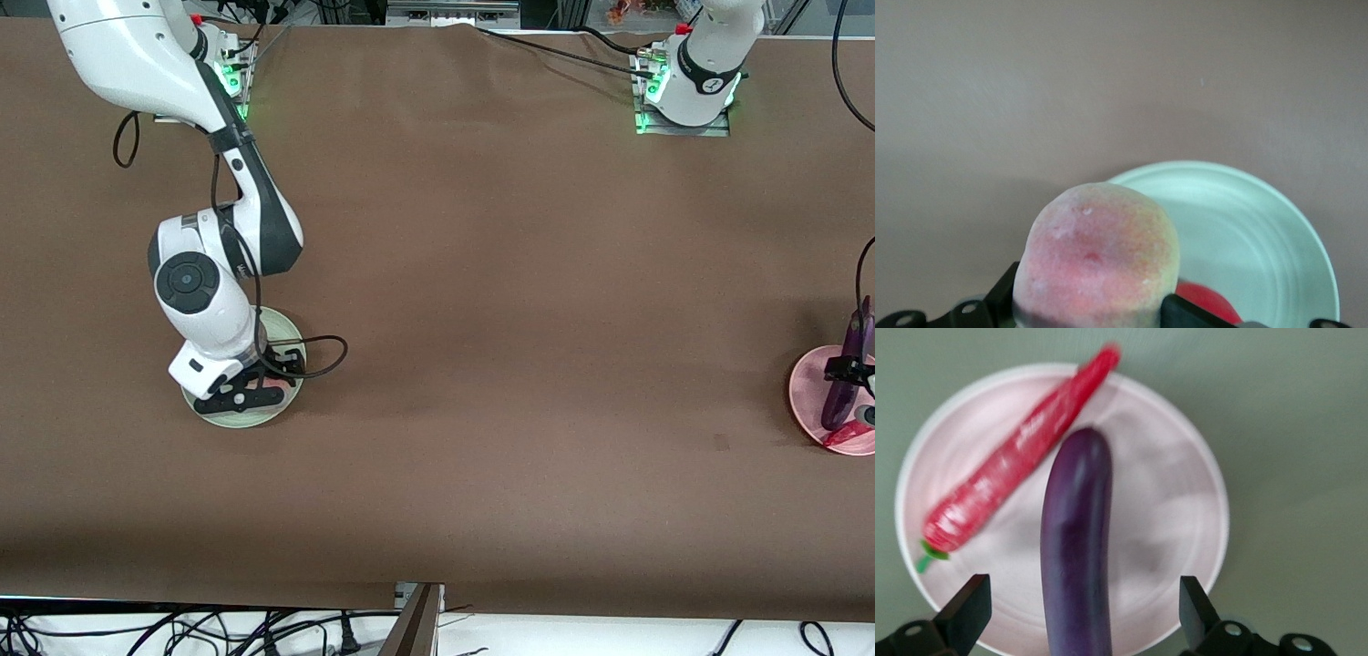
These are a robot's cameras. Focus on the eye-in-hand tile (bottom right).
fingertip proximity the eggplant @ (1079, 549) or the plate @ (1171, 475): The eggplant.
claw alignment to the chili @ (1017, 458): Left 0.040 m, up 0.062 m.
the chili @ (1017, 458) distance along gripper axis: 0.021 m.
